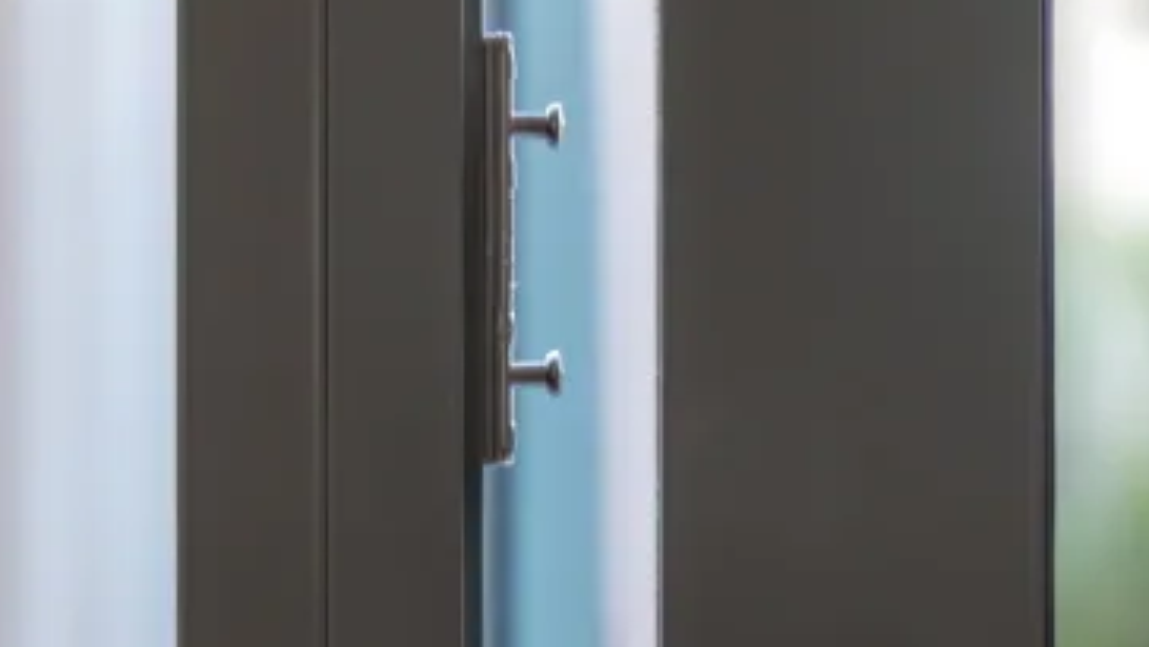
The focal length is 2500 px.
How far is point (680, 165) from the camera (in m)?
0.577
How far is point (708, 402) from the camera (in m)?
0.577
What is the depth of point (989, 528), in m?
0.583
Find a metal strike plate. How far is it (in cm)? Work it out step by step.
Location: (503, 247)
Opposite edges: (500, 465), (503, 33)
Apparent size = √((503 - 500)² + (465 - 33)²) = 432 px
Real size ≈ 9.9 cm
Distance = focal length · real size / apparent size = 2500 · 9.9 / 432 = 57.3 cm
